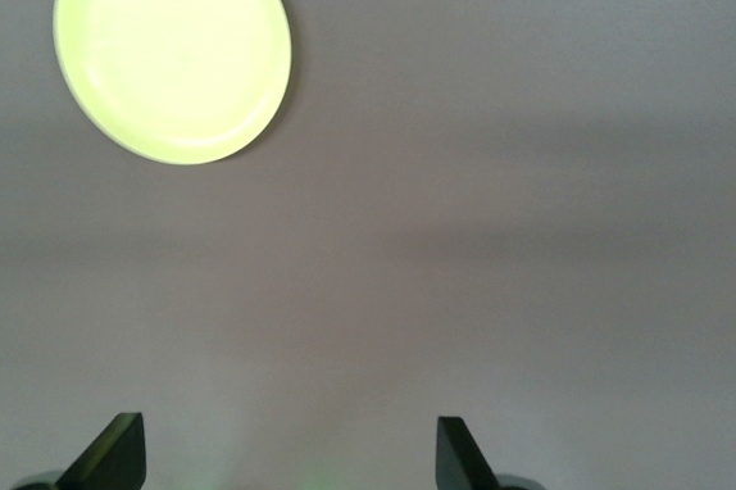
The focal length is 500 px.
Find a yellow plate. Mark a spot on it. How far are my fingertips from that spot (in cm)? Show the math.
Where the fingertips would meet: pixel (296, 429), depth ≈ 16.4 cm
Yellow plate: pixel (173, 50), depth ≈ 40.7 cm
Ahead = object depth - fingertip depth = 40.7 - 16.4 = 24.3 cm
Right of the fingertips ≈ -11.7 cm
Down from the fingertips ≈ -22.3 cm
Distance = sqrt(ahead^2 + right^2 + down^2) = sqrt(24.3^2 + (-11.7)^2 + (-22.3)^2) = 35.0 cm
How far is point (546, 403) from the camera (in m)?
0.57
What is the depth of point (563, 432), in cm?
58.5
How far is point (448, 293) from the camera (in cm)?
50.5
